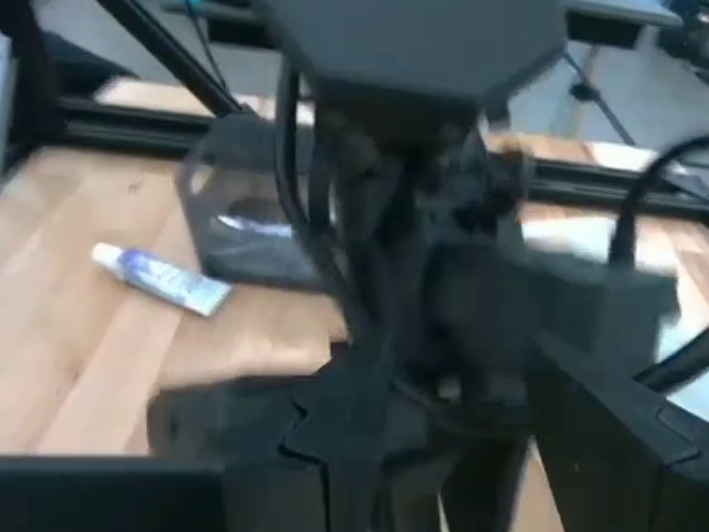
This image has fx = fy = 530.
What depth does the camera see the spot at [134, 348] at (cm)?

Depth: 38.2 cm.

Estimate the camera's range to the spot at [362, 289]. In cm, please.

Maybe 17.9 cm.

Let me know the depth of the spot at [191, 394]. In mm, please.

About 136 mm.

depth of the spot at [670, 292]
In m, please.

It's 0.139 m away.

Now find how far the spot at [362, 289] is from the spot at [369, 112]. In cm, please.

They're about 6.8 cm apart.

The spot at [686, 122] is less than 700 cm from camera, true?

Yes

